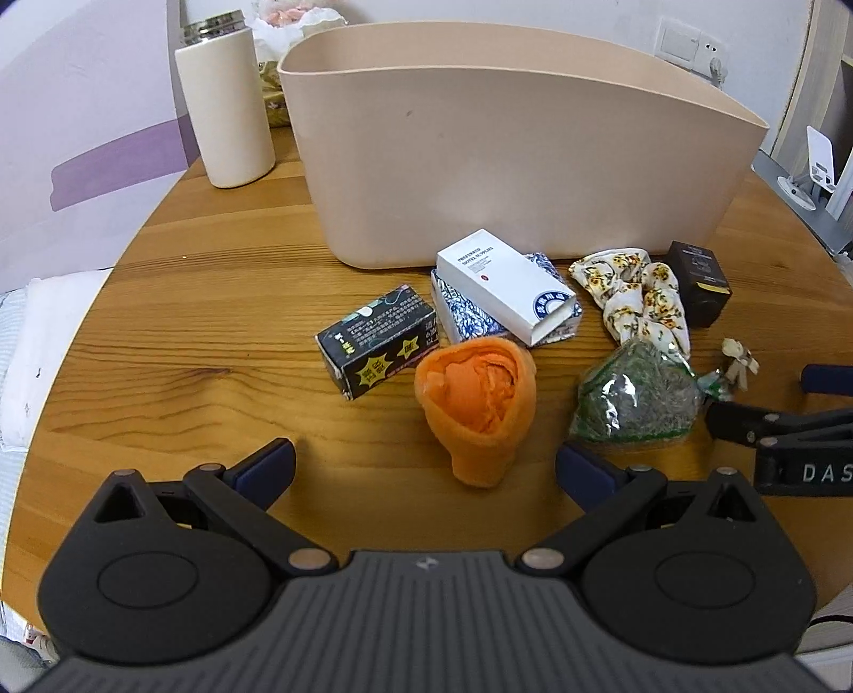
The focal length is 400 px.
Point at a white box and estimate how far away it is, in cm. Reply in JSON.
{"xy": [511, 287], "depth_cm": 16.4}
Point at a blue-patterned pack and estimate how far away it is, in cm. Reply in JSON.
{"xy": [463, 319], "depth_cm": 17.3}
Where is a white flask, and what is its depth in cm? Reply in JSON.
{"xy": [217, 63], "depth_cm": 20.8}
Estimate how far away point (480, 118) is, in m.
0.14
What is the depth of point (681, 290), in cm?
19.2
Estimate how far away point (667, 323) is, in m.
0.18
